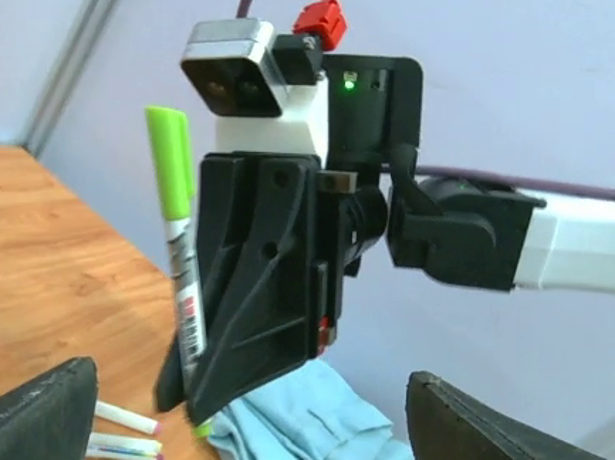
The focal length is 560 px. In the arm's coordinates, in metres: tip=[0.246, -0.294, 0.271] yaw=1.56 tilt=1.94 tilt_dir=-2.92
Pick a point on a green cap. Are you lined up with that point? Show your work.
Green cap: at (168, 125)
Spot straight below the gripper: below the image
Gap right in the image ≈ -0.055 m
Gap up in the image ≈ 0.079 m
Image right, in the arm's axes = (cos(yaw), sin(yaw)) = (cos(1.56), sin(1.56)) = (0.011, 1.000)
Image up, in the arm's axes = (-sin(yaw), cos(yaw)) = (-1.000, 0.011)
Move = gap right × image right + gap up × image up = -0.055 × (0.011, 1.000) + 0.079 × (-1.000, 0.011) = (-0.080, -0.054) m
Target = tip + move = (0.246, -0.294) + (-0.080, -0.054) = (0.166, -0.348) m
Length of the move = √((-0.080)² + (-0.054)²) = 0.097 m
Lined up (within 0.02 m)? 0.097 ≥ 0.02, so no
